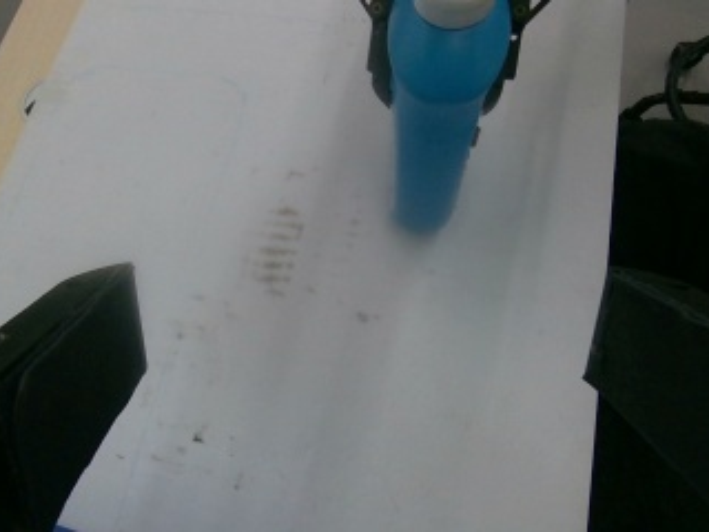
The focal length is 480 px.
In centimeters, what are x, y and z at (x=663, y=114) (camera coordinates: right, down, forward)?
(65.6, -32.4, 107.2)

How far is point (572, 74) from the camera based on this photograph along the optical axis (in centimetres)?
40.7

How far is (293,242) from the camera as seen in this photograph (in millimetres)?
372

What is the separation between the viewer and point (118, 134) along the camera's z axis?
16.19 inches

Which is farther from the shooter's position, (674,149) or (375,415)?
(674,149)

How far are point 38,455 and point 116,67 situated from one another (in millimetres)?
464

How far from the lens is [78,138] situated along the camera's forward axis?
41.2 centimetres

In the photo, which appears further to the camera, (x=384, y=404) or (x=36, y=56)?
(x=36, y=56)

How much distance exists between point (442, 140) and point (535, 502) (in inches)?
9.14

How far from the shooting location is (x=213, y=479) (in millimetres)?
321

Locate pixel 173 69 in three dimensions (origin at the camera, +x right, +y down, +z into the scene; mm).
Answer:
(-166, -181, 430)

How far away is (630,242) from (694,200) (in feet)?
0.204

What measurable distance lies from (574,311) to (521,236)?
6.4 cm

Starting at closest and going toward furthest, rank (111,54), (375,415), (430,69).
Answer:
(430,69) < (375,415) < (111,54)

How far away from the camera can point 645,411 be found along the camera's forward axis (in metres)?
0.082

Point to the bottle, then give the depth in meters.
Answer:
(442, 111), 0.222 meters

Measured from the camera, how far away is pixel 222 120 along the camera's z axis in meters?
0.410

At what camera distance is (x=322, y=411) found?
1.090 feet
